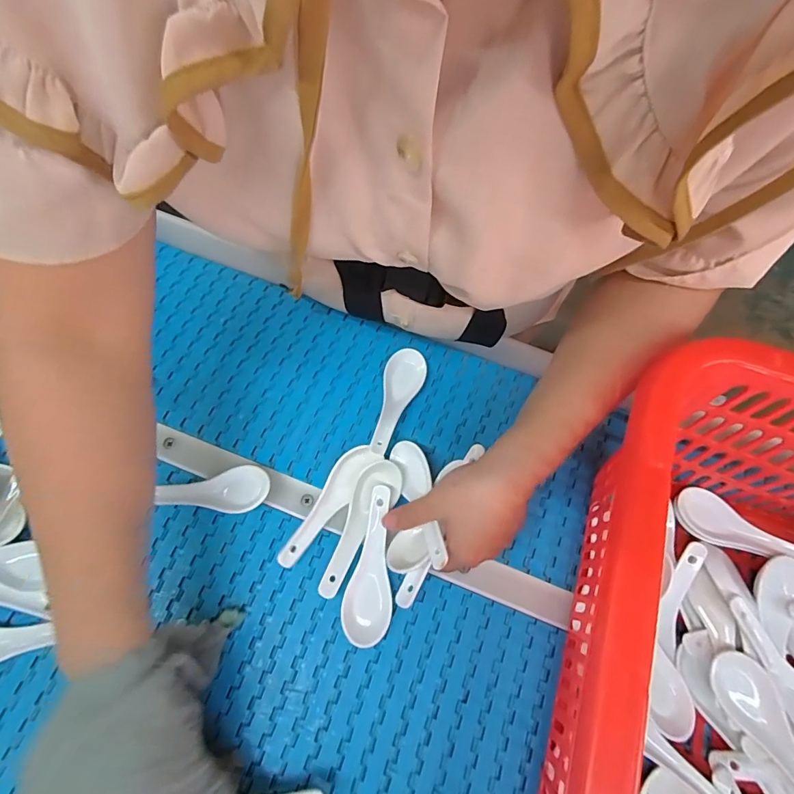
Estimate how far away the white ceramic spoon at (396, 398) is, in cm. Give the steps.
Opposite edges: (418, 351), (369, 448)
Real size across the view: about 10.6 cm
Size in the image = sqrt((418 - 369)^2 + (448 - 351)^2) = 109 px
Focal length: about 440 px
Distance from the camera = focal length * real size / size in the image = 440 * 10.6 / 109 = 42.8 cm
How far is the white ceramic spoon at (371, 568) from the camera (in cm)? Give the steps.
Opposite edges: (373, 488), (372, 648)
Real size across the view: about 13.7 cm
Size in the image = sqrt((373 - 372)^2 + (648 - 488)^2) = 160 px
Distance from the camera = focal length * real size / size in the image = 440 * 13.7 / 160 = 37.7 cm
